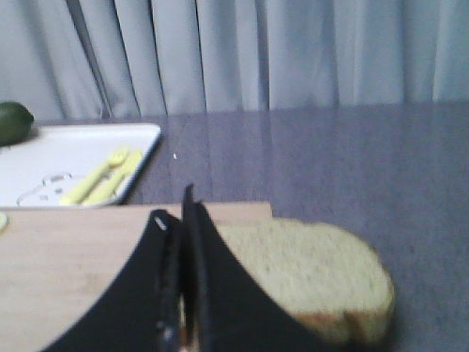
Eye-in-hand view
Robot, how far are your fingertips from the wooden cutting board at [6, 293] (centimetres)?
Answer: The Euclidean distance from the gripper fingertips to the wooden cutting board at [6, 293] is 27.6 cm.
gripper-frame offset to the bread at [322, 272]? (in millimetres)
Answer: Using the gripper's own axes, the move from the fingertips to the bread at [322, 272] is 96 mm right, 134 mm down and 154 mm forward.
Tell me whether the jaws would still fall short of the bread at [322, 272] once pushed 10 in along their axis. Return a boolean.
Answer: False
